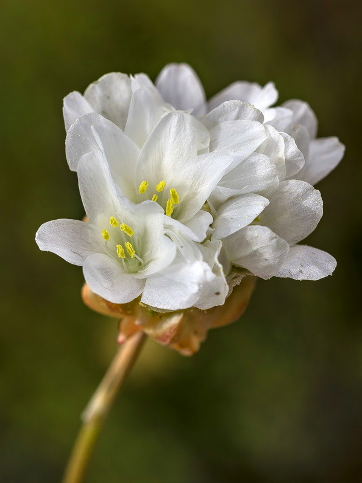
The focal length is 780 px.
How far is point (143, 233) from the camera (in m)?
0.053
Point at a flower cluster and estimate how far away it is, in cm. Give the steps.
Location: (190, 189)
Endpoints: (38, 230), (335, 165)
Size in the image = √((335 − 38)² + (230 − 165)²) = 304 px
Real size ≈ 2.0 cm
Distance = focal length × real size / size in the image = 780 × 2.0 / 304 = 5.1 cm
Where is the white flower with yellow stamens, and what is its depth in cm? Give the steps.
Location: (134, 247)
Endpoints: (54, 220), (222, 300)
Size in the image = √((222 − 54)² + (300 − 220)²) = 186 px
Real size ≈ 1.2 cm
Distance = focal length × real size / size in the image = 780 × 1.2 / 186 = 5.0 cm
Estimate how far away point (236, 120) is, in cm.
5.3
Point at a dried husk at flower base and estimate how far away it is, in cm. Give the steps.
Location: (173, 322)
Endpoints: (90, 308), (243, 311)
Size in the image = √((243 − 90)² + (311 − 308)²) = 153 px
Real size ≈ 1.1 cm
Distance = focal length × real size / size in the image = 780 × 1.1 / 153 = 5.6 cm
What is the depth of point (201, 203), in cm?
5.1
